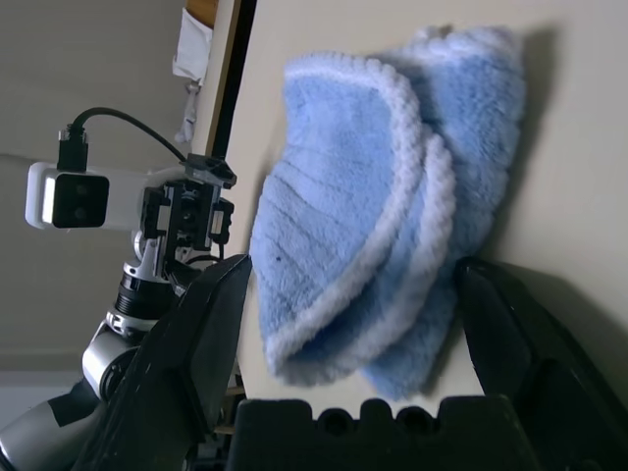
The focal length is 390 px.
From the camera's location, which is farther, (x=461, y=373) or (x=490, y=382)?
(x=461, y=373)

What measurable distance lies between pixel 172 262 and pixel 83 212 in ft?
0.239

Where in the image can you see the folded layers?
[373, 226]

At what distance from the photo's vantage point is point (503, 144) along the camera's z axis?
11.5cm

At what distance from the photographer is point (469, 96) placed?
0.380ft

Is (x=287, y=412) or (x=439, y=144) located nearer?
(x=287, y=412)

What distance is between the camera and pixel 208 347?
0.085 m

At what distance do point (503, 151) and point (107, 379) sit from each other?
37.7cm

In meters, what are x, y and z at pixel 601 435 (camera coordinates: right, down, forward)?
(0.048, 0.032, 0.062)

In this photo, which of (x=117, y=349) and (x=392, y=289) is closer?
(x=392, y=289)

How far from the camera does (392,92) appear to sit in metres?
0.127

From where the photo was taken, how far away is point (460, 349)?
132 millimetres

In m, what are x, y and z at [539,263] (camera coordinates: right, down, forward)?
(0.066, 0.008, 0.110)

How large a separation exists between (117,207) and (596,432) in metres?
0.317

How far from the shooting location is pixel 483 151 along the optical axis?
0.116m

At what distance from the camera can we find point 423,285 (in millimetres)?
120

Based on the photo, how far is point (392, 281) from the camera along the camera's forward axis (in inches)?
4.94

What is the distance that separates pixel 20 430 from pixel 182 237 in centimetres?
27.4
